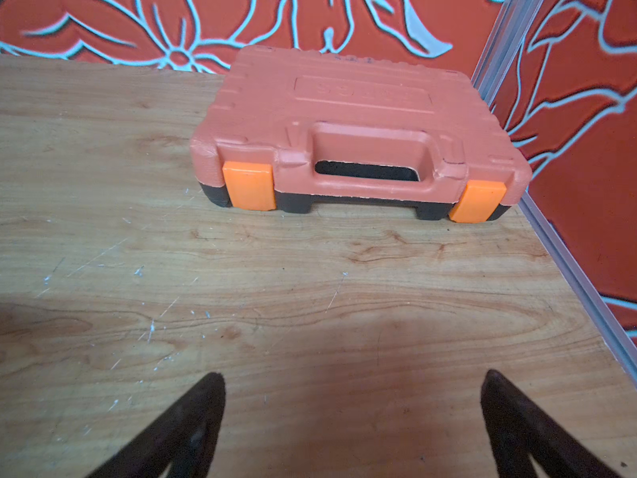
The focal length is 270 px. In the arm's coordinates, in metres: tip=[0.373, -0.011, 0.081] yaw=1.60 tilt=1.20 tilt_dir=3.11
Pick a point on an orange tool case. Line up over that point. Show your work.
Orange tool case: pixel (317, 126)
Spot straight below the gripper: (337, 422)
Offset right in the image: about -0.031 m
Offset up in the image: about 0.185 m
Image right, in the arm's axes = (cos(yaw), sin(yaw)) = (cos(1.60), sin(1.60)) = (-0.029, 1.000)
Image up, in the arm's axes = (-sin(yaw), cos(yaw)) = (-1.000, -0.029)
Move = offset right * image right + offset up * image up = -0.031 * (-0.029, 1.000) + 0.185 * (-1.000, -0.029) = (-0.184, -0.036) m
Target = tip + move = (0.373, -0.011) + (-0.184, -0.036) = (0.189, -0.047) m
Length of the move = sqrt((-0.184)^2 + (-0.036)^2) = 0.187 m
Lined up before the move (within 0.02 m)? 0.187 >= 0.02, so no
